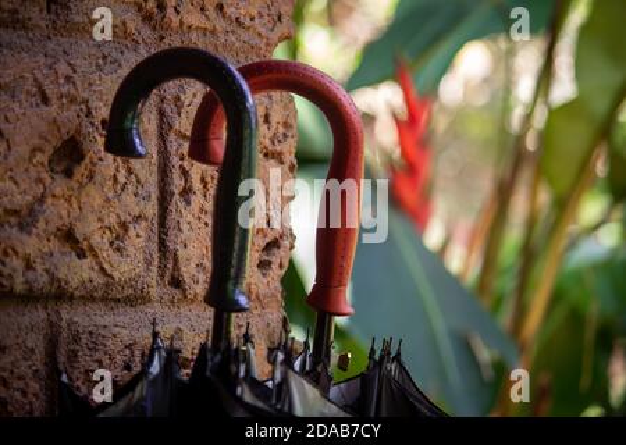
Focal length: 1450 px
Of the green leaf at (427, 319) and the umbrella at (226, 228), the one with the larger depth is the green leaf.
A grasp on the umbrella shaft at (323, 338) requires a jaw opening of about 1.0 centimeters.
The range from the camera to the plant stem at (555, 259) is 183.9 centimeters.
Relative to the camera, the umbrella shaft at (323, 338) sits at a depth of 83.2 centimeters.
